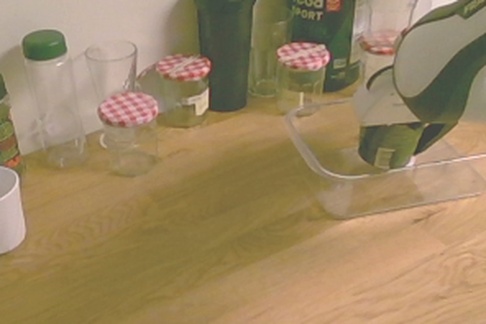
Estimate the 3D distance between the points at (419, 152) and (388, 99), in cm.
17.8
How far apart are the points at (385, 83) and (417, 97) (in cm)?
14.5
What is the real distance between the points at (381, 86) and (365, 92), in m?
0.026
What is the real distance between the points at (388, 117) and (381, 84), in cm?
5.8
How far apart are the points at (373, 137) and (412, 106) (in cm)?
24.3
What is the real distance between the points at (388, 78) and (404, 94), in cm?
13.1
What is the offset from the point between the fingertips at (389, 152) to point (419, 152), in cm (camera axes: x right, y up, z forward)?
3.7, -0.1, -0.9
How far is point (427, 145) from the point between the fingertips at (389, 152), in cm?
4.8
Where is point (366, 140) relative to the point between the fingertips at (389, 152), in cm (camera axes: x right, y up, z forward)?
-4.0, 1.3, -3.0
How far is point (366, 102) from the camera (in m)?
0.724
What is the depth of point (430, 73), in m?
0.544
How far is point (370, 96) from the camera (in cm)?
71.9
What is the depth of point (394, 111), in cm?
73.7
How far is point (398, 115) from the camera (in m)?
0.748
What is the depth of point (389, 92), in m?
0.702
